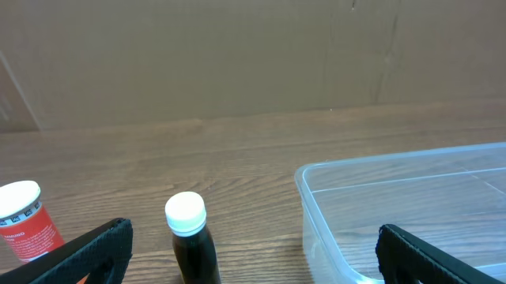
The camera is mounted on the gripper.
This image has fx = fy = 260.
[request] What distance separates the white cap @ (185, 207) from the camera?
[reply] 19.0 cm.
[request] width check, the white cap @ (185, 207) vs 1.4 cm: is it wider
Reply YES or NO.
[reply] YES.
